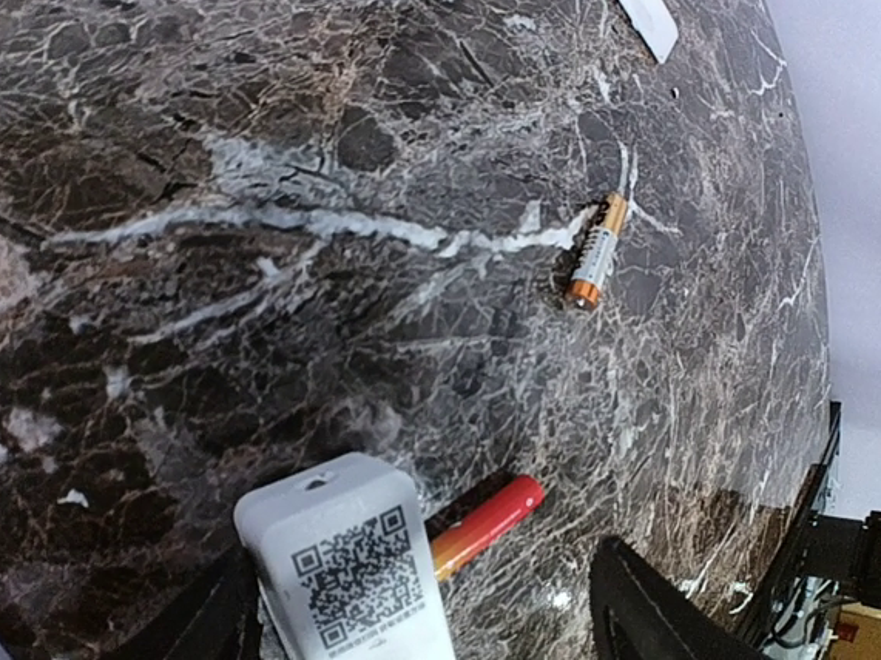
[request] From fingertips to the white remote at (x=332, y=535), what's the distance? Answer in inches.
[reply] It measures 0.8in.
